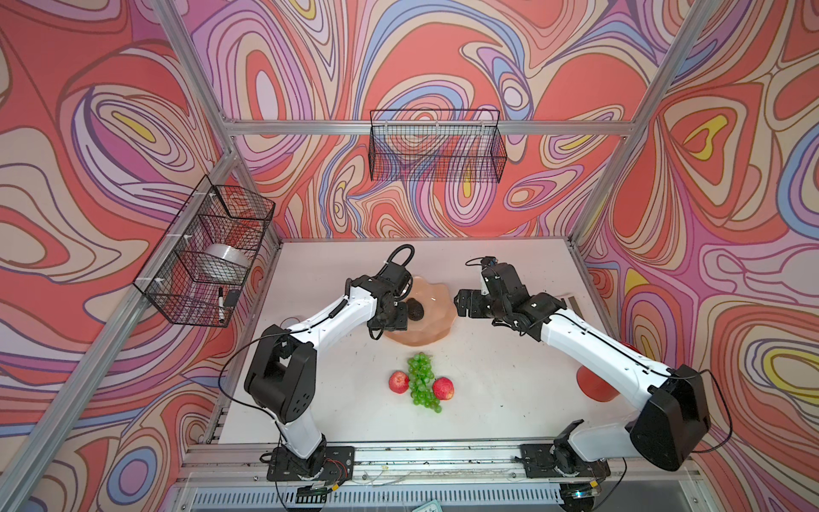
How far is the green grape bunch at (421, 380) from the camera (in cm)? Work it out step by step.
Endpoints: (415, 353), (427, 406)
Physical size: about 13.9 cm
Apparent size = sqrt((427 - 415)^2 + (406 - 353)^2) = 54 px
Focal length: about 310 px
Depth = focal length * physical size / apparent size = 310 * 13.9 / 54 = 79.8 cm
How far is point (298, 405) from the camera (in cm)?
47.8
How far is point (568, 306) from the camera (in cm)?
101.5
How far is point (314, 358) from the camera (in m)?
0.467
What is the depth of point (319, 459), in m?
0.663
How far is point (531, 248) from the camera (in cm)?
125.4
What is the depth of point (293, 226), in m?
1.220
